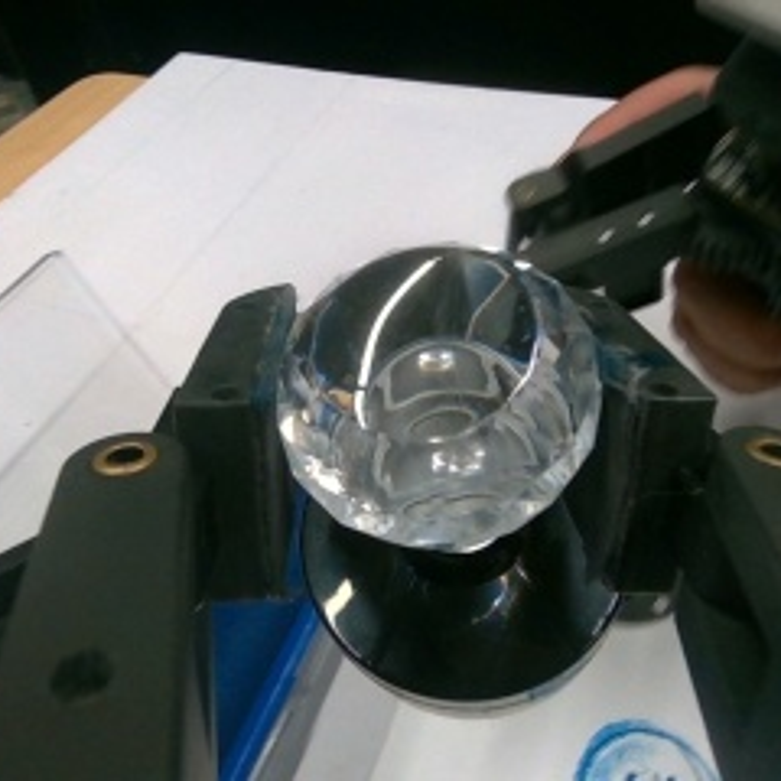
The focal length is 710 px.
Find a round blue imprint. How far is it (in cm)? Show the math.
Pixel: (623, 743)
Edges: (587, 750), (694, 750)
Apparent span = 694 − 587 = 107 px
Physical span ≈ 3.1 cm
Depth = focal length × physical span ÷ apparent span = 710 × 3.1 ÷ 107 = 20.6 cm
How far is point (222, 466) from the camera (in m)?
0.081
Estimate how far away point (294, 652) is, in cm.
21.6
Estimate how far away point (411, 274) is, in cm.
8.7
